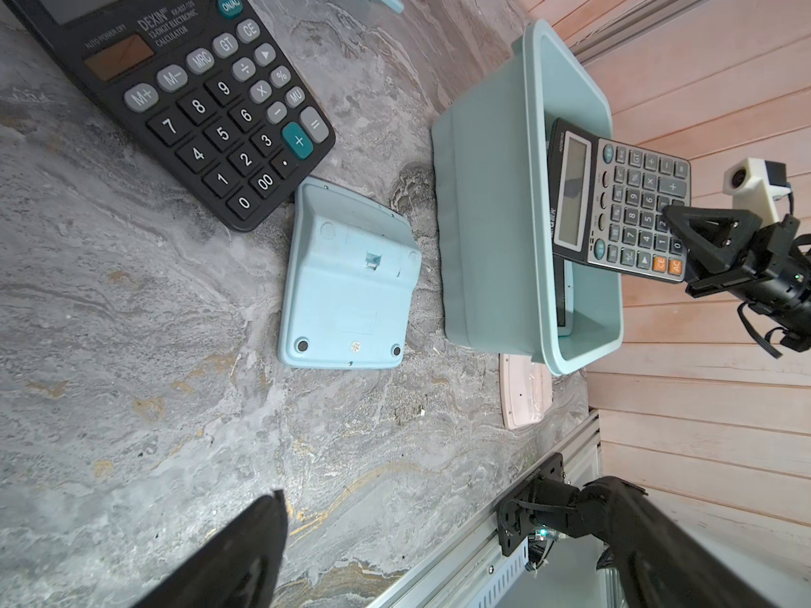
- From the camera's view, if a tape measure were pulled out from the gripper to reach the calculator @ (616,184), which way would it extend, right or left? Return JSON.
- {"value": "right"}
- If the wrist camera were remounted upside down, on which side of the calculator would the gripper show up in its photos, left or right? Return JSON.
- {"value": "right"}
